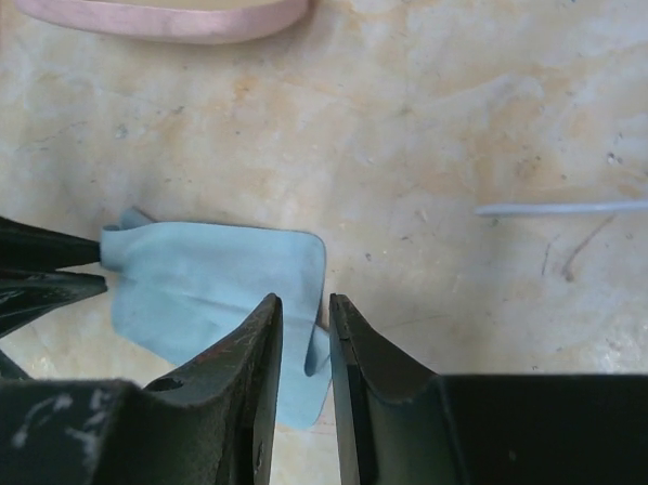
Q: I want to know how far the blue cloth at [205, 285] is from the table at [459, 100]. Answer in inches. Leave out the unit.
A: 5.6
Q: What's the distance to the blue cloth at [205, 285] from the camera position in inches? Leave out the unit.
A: 8.3
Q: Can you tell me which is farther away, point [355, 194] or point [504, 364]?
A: point [355, 194]
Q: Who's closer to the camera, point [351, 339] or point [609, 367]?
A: point [351, 339]
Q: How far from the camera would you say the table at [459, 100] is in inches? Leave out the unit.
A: 6.5
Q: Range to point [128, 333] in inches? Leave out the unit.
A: 9.0
